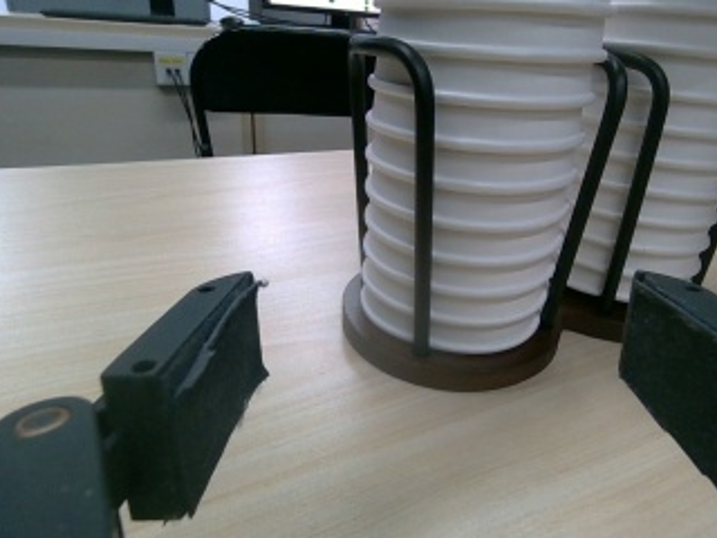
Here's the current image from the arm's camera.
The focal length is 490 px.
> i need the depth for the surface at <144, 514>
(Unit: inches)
Roughly 2.8 inches from the viewpoint.
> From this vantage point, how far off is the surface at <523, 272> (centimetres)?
Estimated at 19.1 centimetres.
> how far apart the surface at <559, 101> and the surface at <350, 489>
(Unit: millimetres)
Straight line: 145 millimetres.
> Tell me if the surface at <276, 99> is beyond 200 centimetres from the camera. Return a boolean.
False
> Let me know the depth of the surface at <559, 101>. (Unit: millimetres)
158 millimetres, roughly.
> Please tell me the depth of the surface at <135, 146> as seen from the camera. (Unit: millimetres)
Its depth is about 1447 millimetres.
